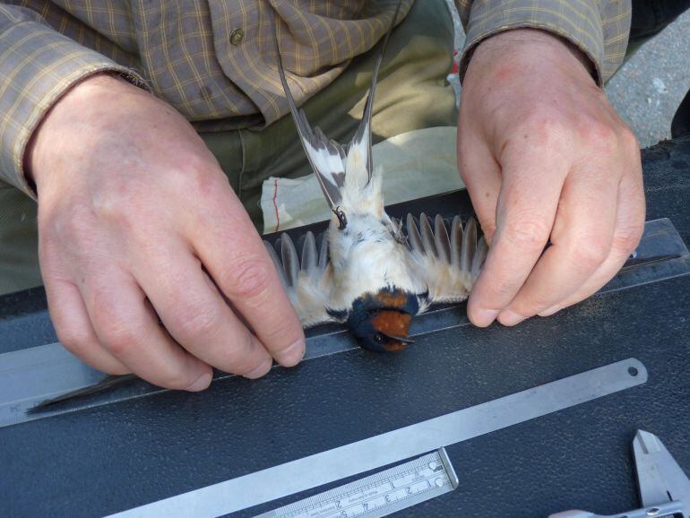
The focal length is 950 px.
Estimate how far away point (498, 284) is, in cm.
41.7
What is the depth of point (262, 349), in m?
0.409
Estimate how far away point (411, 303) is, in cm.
48.5
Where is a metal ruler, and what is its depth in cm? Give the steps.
Position in the image: (395, 444)
Endpoints: (119, 516), (646, 369)
Size in pixels = sqrt((646 - 119)**2 + (516 - 369)**2) = 547 px
True size ~ 23.5 cm
Depth = focal length * true size / size in pixels = 950 * 23.5 / 547 = 40.8 cm
